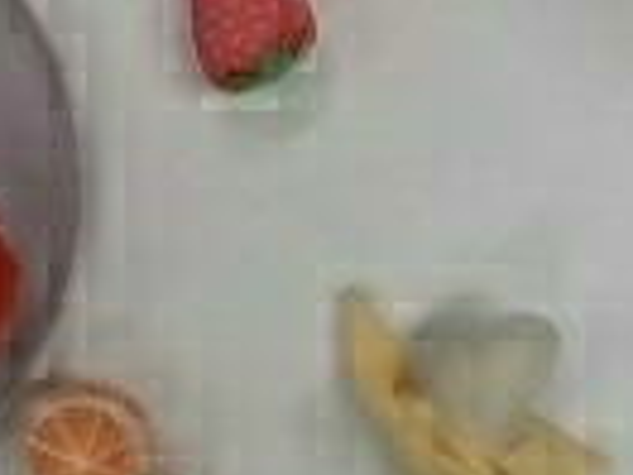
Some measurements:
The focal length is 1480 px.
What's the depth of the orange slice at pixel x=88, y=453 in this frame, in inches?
approximately 21.0 in

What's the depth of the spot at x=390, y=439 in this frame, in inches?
approximately 22.3 in

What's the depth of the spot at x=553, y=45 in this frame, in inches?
approximately 23.0 in

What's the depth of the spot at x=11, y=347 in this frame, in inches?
approximately 21.6 in

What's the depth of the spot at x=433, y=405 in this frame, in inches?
approximately 22.5 in

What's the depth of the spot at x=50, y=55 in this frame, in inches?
approximately 22.1 in

